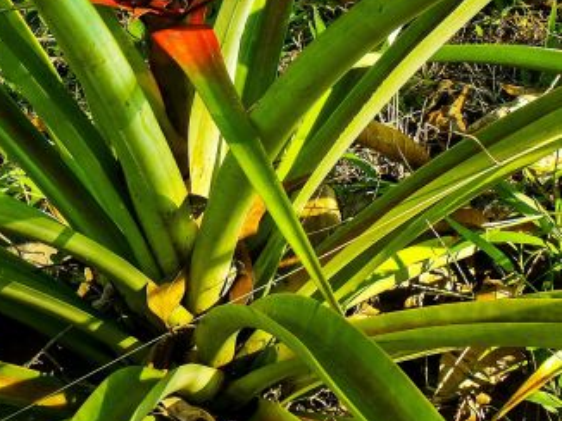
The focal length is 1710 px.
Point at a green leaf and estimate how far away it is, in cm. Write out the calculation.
Location: (238, 133)
Endpoints: (180, 30), (338, 309)
Span in pixels = sqrt((338 - 180)^2 + (309 - 30)^2) = 321 px
Physical span ≈ 23.7 cm
Depth = focal length * physical span / span in pixels = 1710 * 23.7 / 321 = 126.3 cm
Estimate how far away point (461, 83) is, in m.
2.083
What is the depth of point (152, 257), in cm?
149.9
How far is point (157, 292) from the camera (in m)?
1.444
